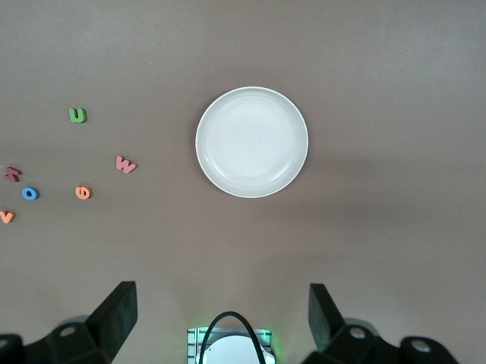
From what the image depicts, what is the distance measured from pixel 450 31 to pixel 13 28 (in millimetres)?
716

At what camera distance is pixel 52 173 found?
0.55 m

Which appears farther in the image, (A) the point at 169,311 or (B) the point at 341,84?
(A) the point at 169,311

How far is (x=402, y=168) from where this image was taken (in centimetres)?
56.3

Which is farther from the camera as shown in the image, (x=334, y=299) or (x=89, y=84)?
(x=334, y=299)

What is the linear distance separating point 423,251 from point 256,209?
37.4cm

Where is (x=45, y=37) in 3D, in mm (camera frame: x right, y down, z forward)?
(-325, -237, 474)

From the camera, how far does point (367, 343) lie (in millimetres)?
99

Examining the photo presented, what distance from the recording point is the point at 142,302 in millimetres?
648

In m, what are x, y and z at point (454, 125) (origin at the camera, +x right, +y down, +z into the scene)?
(0.388, -0.107, 0.539)

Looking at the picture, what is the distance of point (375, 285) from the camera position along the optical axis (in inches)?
25.58

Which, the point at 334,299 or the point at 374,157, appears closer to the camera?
the point at 374,157

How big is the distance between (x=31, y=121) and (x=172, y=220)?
306mm

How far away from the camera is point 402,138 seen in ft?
1.78

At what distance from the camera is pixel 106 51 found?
0.48 metres

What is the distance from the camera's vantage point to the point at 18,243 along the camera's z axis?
0.59 m

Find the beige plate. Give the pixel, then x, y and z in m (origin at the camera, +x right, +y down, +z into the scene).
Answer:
(251,142), at (0.012, -0.073, 0.537)

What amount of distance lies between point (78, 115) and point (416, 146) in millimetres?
619
